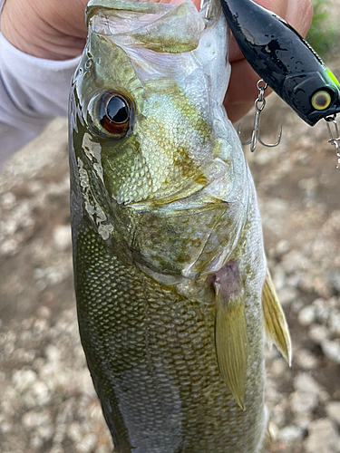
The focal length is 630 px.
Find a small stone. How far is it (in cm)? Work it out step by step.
Position in the image: (303, 401)
Edge pixels: (290, 401), (317, 401)
Size in the image = 317 - 290 = 27 px
Real size ≈ 2.5 cm
Distance from the camera = focal length · real size / size in the image = 630 · 2.5 / 27 = 58.3 cm
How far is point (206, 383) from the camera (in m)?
0.384
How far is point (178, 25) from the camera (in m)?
0.307
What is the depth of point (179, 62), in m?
0.317
